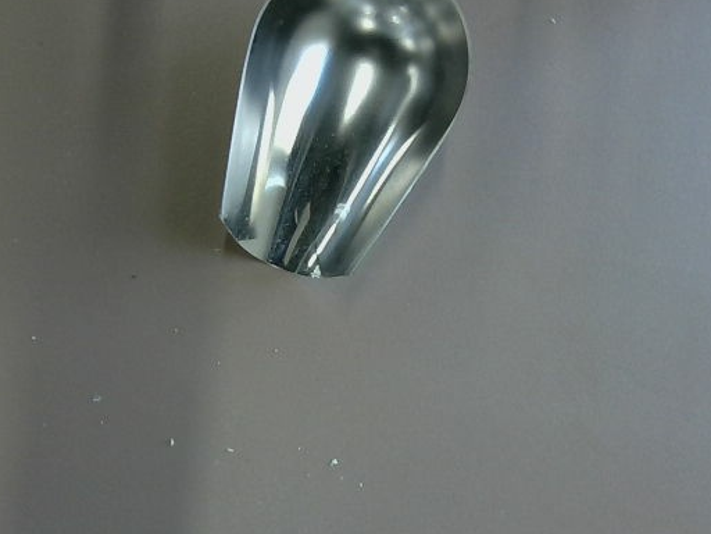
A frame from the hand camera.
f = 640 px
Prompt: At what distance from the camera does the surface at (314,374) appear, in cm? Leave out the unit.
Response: 32.0

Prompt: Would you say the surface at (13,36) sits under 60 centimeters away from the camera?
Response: yes

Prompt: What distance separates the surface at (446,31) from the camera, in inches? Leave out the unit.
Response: 11.0

